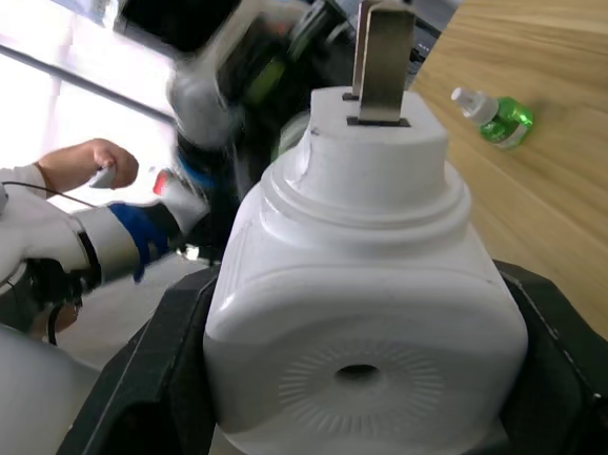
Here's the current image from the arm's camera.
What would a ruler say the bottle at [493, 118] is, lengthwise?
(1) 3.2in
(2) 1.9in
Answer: (1)
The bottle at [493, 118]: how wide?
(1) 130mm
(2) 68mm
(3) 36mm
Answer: (3)
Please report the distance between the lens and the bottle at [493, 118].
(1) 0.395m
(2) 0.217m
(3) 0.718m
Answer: (1)
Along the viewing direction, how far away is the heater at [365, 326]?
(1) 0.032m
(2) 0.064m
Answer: (2)
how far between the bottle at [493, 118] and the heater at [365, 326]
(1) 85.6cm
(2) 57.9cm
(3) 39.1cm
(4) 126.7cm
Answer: (3)
